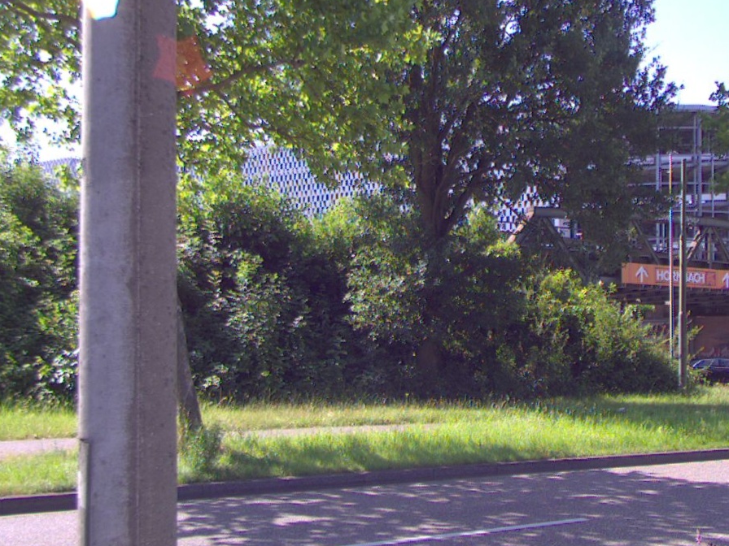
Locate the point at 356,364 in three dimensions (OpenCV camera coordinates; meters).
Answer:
(-0.22, 2.73, 24.74)

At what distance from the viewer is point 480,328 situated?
27.7m

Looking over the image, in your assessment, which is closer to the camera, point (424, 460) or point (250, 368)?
point (424, 460)

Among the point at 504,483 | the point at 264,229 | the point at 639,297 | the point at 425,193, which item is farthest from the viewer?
the point at 639,297

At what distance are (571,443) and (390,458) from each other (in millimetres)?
3272

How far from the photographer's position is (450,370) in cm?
2466

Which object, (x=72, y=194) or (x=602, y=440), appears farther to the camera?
(x=602, y=440)

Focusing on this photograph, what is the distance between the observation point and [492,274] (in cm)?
2414

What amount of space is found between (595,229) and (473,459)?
12.9 m

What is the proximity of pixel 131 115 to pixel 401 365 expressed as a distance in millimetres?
22669

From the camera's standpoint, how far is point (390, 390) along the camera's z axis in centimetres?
2346

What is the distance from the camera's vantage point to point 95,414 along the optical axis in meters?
16.5

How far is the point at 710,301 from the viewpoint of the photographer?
54.1 metres

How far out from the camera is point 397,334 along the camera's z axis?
2276 centimetres

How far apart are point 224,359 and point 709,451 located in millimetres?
13699

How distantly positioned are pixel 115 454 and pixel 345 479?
124 inches

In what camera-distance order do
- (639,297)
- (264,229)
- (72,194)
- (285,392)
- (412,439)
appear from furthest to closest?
(639,297) → (264,229) → (285,392) → (412,439) → (72,194)

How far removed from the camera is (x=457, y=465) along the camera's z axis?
34.4ft

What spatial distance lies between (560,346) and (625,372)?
2471 mm

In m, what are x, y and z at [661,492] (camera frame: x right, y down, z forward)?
(3.30, 2.35, 8.56)

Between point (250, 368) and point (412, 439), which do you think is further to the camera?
point (250, 368)

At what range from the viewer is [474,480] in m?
9.70

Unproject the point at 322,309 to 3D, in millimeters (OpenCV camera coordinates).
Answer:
(-1256, 1108, 24892)
